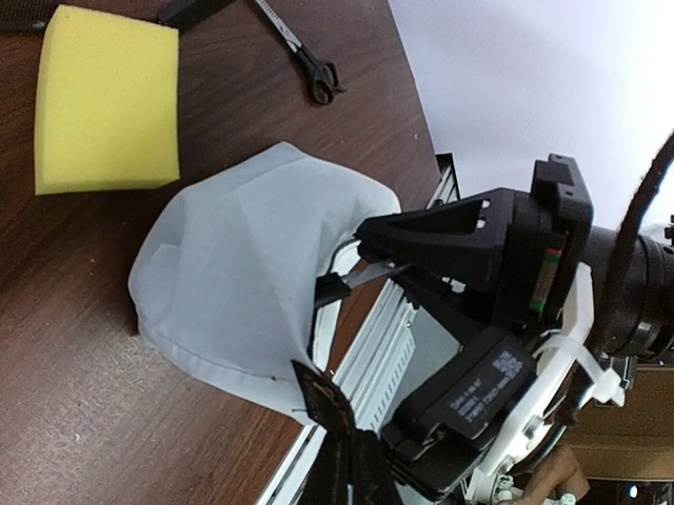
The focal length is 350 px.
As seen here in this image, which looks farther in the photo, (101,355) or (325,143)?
(325,143)

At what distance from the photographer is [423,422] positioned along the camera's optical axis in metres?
0.08

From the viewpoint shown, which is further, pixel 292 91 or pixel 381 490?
pixel 292 91

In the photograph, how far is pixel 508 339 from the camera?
0.10 m

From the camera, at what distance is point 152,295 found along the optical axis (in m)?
0.15

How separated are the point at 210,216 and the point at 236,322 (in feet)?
0.15

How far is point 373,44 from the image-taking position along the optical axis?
0.39m

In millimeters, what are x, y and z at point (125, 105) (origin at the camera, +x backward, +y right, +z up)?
(-131, -102, 72)

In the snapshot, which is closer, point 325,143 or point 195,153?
point 195,153

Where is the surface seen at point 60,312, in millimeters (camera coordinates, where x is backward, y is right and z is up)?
(-132, -138, -24)

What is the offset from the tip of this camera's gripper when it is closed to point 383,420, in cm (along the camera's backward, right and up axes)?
(-31.7, 4.5, -14.3)

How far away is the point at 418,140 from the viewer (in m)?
0.51

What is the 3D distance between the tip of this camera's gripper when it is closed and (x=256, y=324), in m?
0.05

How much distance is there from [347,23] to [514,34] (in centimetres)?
29.4

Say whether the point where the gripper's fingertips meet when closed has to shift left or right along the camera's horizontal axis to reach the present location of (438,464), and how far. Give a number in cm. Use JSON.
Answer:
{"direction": "right", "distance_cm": 2.2}

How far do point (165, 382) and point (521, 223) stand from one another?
0.20 metres

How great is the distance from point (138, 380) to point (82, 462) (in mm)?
59

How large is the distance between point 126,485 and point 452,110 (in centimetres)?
65.7

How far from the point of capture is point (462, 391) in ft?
0.27

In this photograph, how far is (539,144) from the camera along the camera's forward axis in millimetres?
537

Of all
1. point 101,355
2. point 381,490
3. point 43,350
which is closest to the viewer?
point 381,490

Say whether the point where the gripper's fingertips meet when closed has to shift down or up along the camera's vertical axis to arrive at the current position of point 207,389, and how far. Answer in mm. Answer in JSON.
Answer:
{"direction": "down", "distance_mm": 29}

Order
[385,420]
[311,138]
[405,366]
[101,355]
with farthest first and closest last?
[405,366]
[385,420]
[311,138]
[101,355]

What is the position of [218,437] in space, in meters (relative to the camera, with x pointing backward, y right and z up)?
(-0.210, -0.087, -0.118)

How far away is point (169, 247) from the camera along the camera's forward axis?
0.489 feet

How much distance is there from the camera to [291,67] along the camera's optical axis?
0.27 m

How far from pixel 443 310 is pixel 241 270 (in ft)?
0.29
